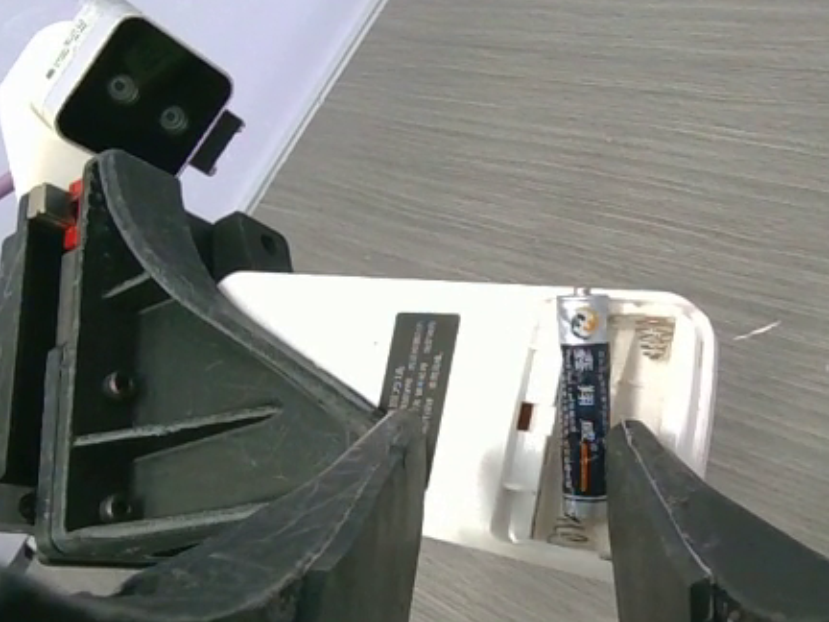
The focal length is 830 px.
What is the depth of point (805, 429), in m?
0.408
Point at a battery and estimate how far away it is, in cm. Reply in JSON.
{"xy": [578, 308], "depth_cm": 15.8}
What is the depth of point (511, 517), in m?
0.156
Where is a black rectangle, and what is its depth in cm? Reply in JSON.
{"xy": [426, 331], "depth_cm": 17.6}
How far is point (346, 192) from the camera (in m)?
0.634
